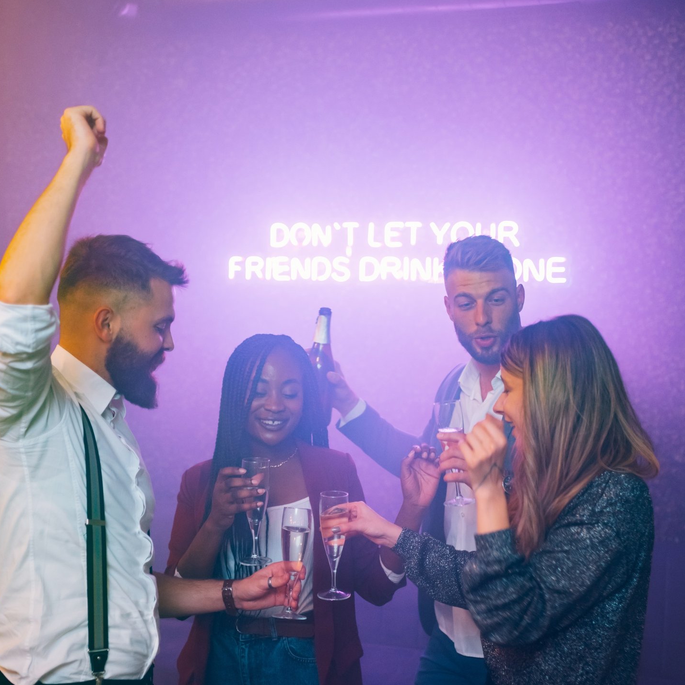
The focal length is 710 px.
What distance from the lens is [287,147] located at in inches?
158

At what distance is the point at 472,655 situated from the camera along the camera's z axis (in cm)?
206

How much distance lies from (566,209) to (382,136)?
1063mm

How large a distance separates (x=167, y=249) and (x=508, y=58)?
212cm

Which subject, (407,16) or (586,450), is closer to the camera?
(586,450)

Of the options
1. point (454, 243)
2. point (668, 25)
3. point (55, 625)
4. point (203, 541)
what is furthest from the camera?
point (668, 25)

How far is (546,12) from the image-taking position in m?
3.72

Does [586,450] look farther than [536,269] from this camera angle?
No

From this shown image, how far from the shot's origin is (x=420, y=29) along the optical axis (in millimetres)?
3889

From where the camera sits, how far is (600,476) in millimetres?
1343

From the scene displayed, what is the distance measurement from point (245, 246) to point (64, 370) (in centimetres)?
261

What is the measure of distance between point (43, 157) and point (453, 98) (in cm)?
230

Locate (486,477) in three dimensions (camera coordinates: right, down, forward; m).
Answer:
(0.28, 0.26, 1.39)

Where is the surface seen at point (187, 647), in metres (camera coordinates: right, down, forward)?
(-0.41, 0.81, 1.87)

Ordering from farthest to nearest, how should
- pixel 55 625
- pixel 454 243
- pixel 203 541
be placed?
pixel 454 243
pixel 203 541
pixel 55 625

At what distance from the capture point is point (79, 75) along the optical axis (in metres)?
4.01

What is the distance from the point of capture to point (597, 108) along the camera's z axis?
3687mm

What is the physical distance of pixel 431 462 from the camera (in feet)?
6.37

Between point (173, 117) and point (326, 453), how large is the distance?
8.87 ft

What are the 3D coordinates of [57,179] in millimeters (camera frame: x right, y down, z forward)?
(-482, -275, 1211)

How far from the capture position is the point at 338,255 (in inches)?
156

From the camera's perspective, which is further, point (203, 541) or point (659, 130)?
point (659, 130)

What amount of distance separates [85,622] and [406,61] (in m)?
3.40
